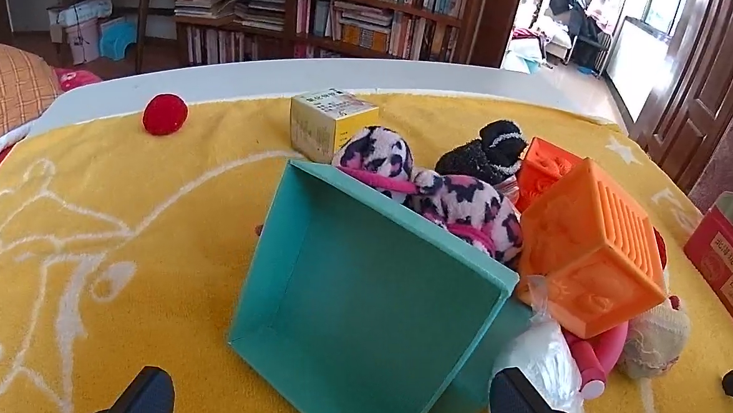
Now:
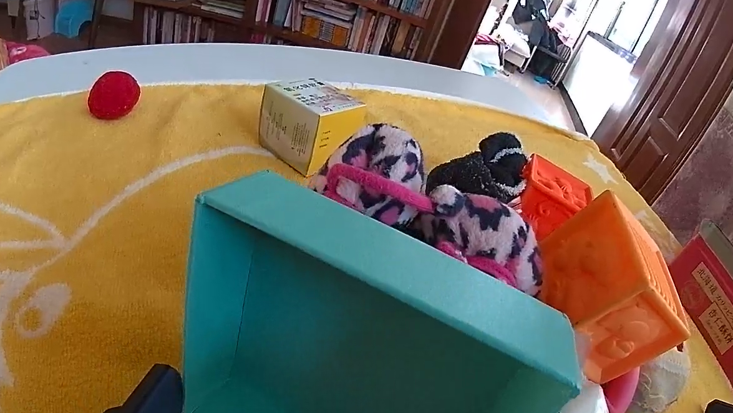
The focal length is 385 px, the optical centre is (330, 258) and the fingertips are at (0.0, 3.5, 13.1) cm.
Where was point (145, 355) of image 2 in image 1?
[196, 310]
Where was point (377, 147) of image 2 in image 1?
[368, 150]
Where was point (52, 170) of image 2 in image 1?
[116, 178]
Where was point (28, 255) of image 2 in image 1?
[100, 243]
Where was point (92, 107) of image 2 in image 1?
[147, 125]
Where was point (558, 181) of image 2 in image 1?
[557, 160]
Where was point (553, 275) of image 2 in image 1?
[537, 236]
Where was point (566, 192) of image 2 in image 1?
[563, 169]
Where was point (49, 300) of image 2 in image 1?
[118, 273]
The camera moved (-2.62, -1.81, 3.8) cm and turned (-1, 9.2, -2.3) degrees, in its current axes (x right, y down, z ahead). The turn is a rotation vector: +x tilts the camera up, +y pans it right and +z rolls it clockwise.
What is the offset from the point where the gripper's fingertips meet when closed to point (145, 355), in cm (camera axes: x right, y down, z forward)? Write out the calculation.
Same point in image 1: (196, 310)
Lens distortion: too large to triangulate
Estimated depth ≈ 13.6 cm
Right of the camera ≈ -7.3 cm
Down from the camera ≈ 3.8 cm
From the fingertips = (right, down, depth) - fingertips = (-7.3, 3.8, 13.6) - (0.0, 3.5, 13.1) = (-7.3, 0.3, 0.5) cm
Between the fingers? no
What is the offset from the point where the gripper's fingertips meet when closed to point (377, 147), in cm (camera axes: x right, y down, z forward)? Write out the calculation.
Same point in image 1: (368, 150)
Lens distortion: small
With the camera's turn undone = (368, 150) rotated by (1, -9.2, 2.3) degrees = (311, 144)
Shift in x = 311 - 377 = -66 px
Pixels from centre = 311 - 330 = -19 px
Depth = (focal length * move right - pixels from centre * move ahead) / shift = (385 * (-2.62) - (-19) * 3.8) / (-66) = (-1008.7 - (-72.2)) / (-66) = -936.5 / (-66) = 14.2 cm
Right of the camera = (x - centre x) * depth / focal length = (377 - 330) * 14.2 / 385 = 1.7 cm
Down from the camera = (y - centre y) * depth / focal length = (147 - 258) * 14.2 / 385 = -4.1 cm
From the fingertips = (right, down, depth) - fingertips = (1.7, -4.1, 14.2) - (0.0, 3.5, 13.1) = (1.7, -7.6, 1.1) cm
Between the fingers? no
